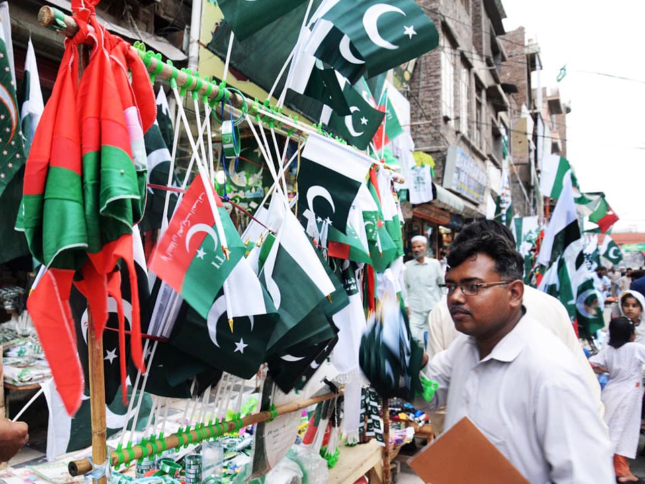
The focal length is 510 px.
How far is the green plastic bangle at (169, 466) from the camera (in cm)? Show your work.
Endpoints: (158, 463), (181, 471)
True size ≈ 13.0 cm
Apparent size = √((181 − 158)² + (471 − 463)²) = 24 px
Depth = focal length × true size ÷ apparent size = 510 × 13.0 ÷ 24 = 276.2 cm
